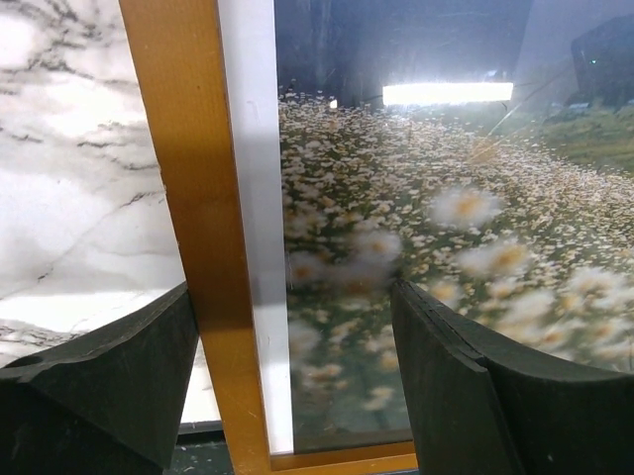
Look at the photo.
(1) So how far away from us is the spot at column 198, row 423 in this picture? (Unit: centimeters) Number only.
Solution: 22.0
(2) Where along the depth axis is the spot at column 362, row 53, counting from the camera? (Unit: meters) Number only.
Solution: 0.106
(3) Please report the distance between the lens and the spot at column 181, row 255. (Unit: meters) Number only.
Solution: 0.123
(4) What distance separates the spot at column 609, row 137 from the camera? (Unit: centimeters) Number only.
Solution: 12.6
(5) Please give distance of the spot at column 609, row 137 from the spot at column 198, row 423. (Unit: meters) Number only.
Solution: 0.234
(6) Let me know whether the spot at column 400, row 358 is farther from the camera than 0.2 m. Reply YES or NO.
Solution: NO.
